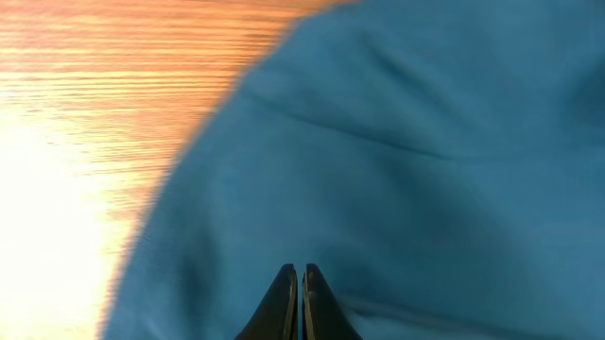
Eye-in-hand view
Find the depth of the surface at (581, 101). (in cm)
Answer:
About 19.0 cm
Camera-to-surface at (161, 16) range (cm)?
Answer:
About 14.3 cm
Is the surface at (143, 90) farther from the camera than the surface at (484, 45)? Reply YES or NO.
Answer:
NO
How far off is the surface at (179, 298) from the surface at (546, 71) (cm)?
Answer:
About 24.2 cm
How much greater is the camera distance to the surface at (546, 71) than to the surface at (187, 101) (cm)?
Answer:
About 4.7 cm
